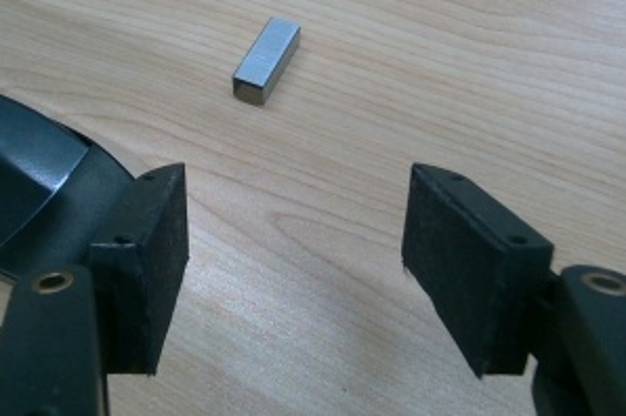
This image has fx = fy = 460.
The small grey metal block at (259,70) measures 1.4 centimetres across.
